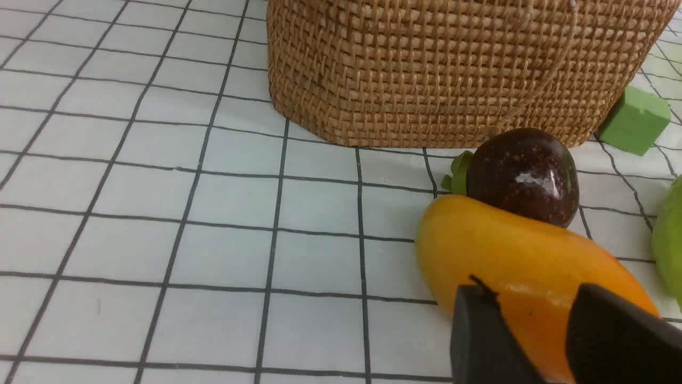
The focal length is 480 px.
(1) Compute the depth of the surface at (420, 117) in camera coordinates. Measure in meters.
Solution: 0.309
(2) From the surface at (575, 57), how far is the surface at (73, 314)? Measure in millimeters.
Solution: 308
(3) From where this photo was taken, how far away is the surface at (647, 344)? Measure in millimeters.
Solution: 91
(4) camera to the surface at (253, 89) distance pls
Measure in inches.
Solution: 13.7
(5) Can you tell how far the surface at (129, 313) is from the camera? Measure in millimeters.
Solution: 215
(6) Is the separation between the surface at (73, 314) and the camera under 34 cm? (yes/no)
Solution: Yes
